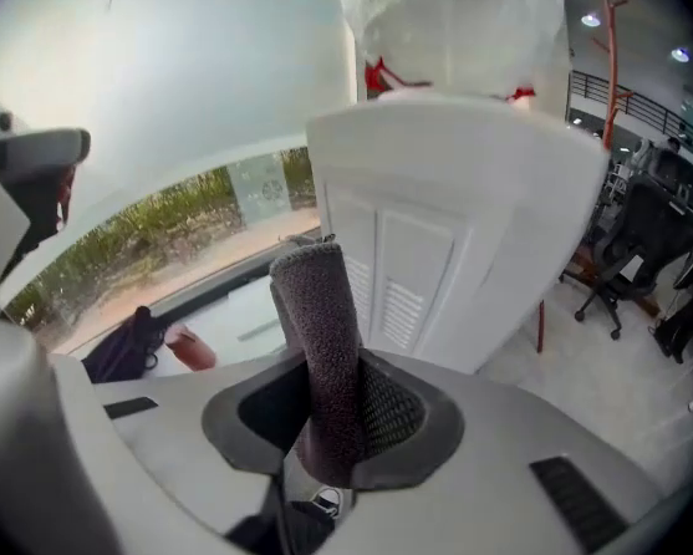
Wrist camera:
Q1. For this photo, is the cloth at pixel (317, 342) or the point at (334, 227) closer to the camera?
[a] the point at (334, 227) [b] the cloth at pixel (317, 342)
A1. b

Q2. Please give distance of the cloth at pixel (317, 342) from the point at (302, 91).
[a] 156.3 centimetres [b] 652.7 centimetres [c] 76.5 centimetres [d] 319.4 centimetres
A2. c

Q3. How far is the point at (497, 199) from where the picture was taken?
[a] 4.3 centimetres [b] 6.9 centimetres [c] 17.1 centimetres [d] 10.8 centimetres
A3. d

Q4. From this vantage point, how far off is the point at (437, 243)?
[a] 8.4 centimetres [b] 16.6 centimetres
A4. b

